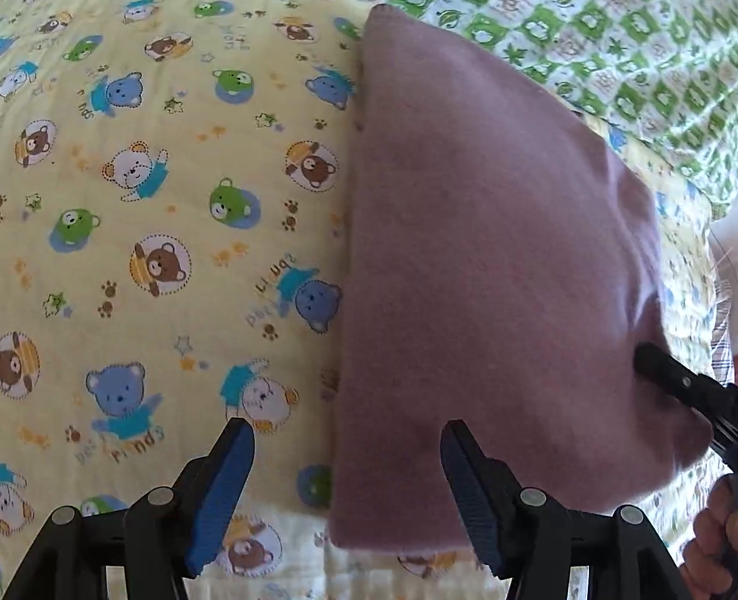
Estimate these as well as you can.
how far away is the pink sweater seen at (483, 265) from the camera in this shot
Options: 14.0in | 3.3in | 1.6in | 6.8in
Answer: 6.8in
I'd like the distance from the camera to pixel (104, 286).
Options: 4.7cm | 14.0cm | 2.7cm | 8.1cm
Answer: 14.0cm
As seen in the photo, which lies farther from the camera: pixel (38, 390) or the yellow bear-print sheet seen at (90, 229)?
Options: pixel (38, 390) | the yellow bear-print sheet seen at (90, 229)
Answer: the yellow bear-print sheet seen at (90, 229)
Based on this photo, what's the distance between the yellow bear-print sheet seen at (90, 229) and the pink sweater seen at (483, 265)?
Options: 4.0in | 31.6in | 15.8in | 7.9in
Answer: 7.9in
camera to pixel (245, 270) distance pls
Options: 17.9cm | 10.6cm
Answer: 17.9cm
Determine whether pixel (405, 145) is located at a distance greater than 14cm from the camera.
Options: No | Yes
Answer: Yes
